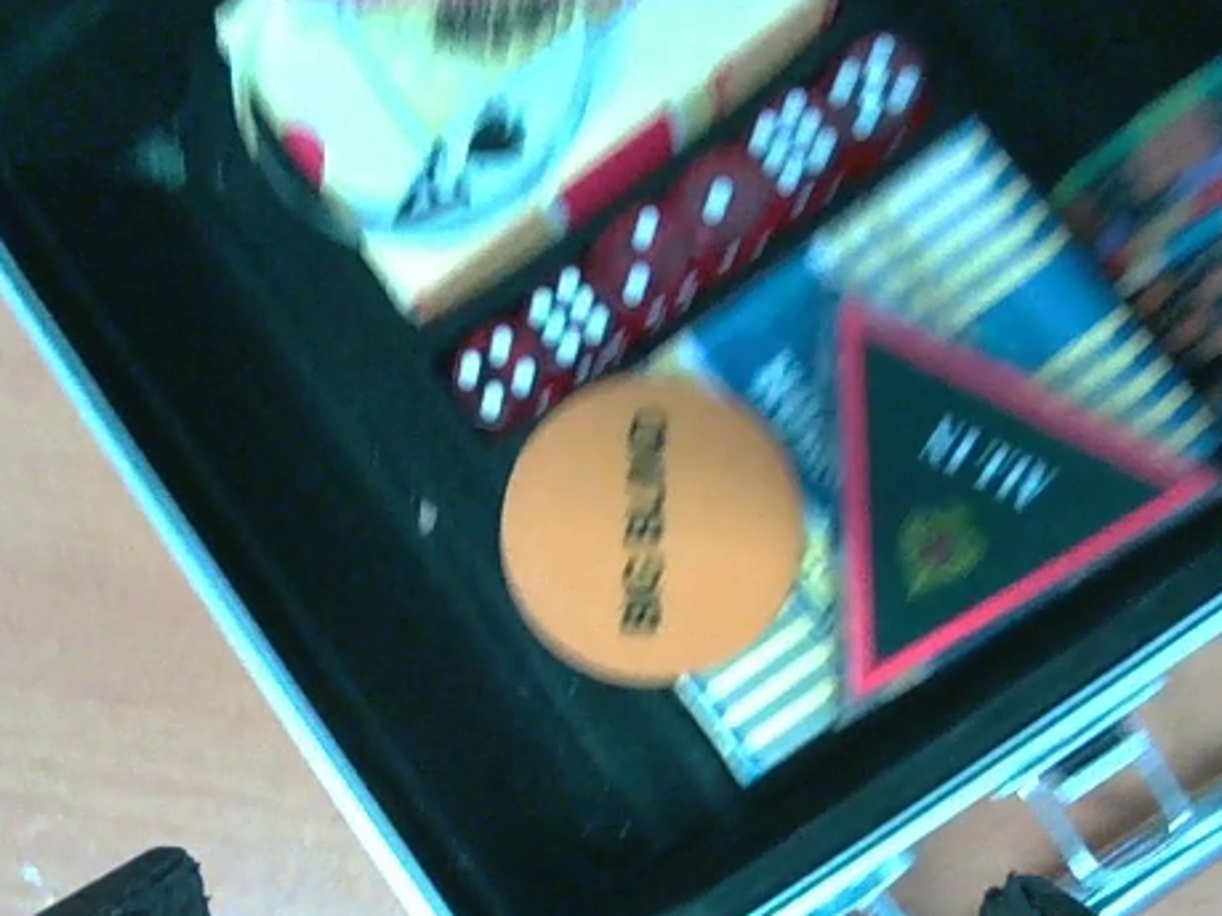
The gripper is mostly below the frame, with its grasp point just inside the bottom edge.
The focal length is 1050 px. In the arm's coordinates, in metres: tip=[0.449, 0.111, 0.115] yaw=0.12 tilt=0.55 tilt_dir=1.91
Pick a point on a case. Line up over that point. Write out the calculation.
Case: at (581, 861)
Spot straight below the gripper: (672, 765)
Error right in the image ≈ -0.017 m
Error up in the image ≈ -0.018 m
Image right, in the arm's axes = (cos(yaw), sin(yaw)) = (cos(0.12), sin(0.12)) = (0.993, 0.120)
Image up, in the arm's axes = (-sin(yaw), cos(yaw)) = (-0.120, 0.993)
Move = error right * image right + error up * image up = -0.017 * (0.993, 0.120) + (-0.018) * (-0.120, 0.993) = (-0.015, -0.020) m
Target = tip + move = (0.449, 0.111) + (-0.015, -0.020) = (0.434, 0.091) m
Distance to move = sqrt((-0.015)^2 + (-0.020)^2) = 0.025 m
Lined up before moving (within 0.02 m)? 0.025 >= 0.02, so no
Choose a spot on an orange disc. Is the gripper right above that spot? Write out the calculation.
Orange disc: at (653, 509)
Spot straight below the gripper: (672, 765)
Error right in the image ≈ -0.002 m
Error up in the image ≈ 0.043 m
Image right, in the arm's axes = (cos(yaw), sin(yaw)) = (cos(0.12), sin(0.12)) = (0.993, 0.120)
Image up, in the arm's axes = (-sin(yaw), cos(yaw)) = (-0.120, 0.993)
Move = error right * image right + error up * image up = -0.002 * (0.993, 0.120) + 0.043 * (-0.120, 0.993) = (-0.007, 0.042) m
Target = tip + move = (0.449, 0.111) + (-0.007, 0.042) = (0.442, 0.153) m
Distance to move = sqrt((-0.007)^2 + 0.042^2) = 0.043 m
Lined up (within 0.02 m)? 0.043 >= 0.02, so no
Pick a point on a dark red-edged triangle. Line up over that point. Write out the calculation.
Dark red-edged triangle: at (949, 557)
Spot straight below the gripper: (672, 765)
Error right in the image ≈ 0.042 m
Error up in the image ≈ 0.034 m
Image right, in the arm's axes = (cos(yaw), sin(yaw)) = (cos(0.12), sin(0.12)) = (0.993, 0.120)
Image up, in the arm's axes = (-sin(yaw), cos(yaw)) = (-0.120, 0.993)
Move = error right * image right + error up * image up = 0.042 * (0.993, 0.120) + 0.034 * (-0.120, 0.993) = (0.038, 0.039) m
Target = tip + move = (0.449, 0.111) + (0.038, 0.039) = (0.487, 0.150) m
Distance to move = sqrt(0.038^2 + 0.039^2) = 0.054 m
Lined up before moving (within 0.02 m)? 0.054 >= 0.02, so no
